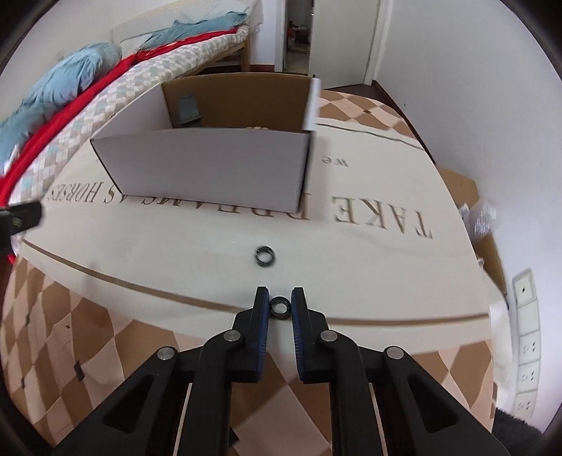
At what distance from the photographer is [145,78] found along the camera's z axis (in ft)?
1.44

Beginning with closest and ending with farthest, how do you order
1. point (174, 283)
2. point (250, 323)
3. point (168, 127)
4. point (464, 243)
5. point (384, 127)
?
point (250, 323), point (174, 283), point (464, 243), point (168, 127), point (384, 127)

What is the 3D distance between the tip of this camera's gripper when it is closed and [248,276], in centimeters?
2.6

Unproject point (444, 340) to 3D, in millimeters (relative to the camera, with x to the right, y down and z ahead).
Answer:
(124, 76, 113)

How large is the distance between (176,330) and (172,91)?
0.25 m

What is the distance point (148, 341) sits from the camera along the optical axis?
110 millimetres

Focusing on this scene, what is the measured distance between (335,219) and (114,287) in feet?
0.59

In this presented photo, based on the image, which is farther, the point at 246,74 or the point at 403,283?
the point at 246,74

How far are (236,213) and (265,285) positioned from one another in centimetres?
6.2

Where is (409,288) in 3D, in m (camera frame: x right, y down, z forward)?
(0.095, 0.037, 0.136)

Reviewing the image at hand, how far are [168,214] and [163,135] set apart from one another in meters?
0.07

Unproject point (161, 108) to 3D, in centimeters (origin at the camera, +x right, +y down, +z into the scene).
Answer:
(-14.0, -15.4, 19.3)

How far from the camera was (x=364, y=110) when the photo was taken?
0.28 metres

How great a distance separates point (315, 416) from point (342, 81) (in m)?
2.03

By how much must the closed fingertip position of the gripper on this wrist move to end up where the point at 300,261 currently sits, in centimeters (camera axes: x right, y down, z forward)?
(1.3, -2.1, 1.6)

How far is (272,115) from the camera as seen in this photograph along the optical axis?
8.26 inches

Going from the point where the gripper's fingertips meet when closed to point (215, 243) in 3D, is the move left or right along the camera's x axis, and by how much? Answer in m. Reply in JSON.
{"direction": "left", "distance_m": 0.046}

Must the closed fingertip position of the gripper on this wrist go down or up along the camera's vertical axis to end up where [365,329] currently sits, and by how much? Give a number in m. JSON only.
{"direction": "down", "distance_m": 0.022}

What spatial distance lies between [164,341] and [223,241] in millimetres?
82

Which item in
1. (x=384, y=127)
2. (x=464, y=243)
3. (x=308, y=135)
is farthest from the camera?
(x=384, y=127)

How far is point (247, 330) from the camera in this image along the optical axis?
81mm

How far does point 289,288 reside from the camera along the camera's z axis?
0.14 meters

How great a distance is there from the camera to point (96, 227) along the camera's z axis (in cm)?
15.4

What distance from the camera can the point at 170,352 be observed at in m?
0.06

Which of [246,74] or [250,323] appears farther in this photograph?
[246,74]

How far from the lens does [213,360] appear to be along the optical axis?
0.198ft
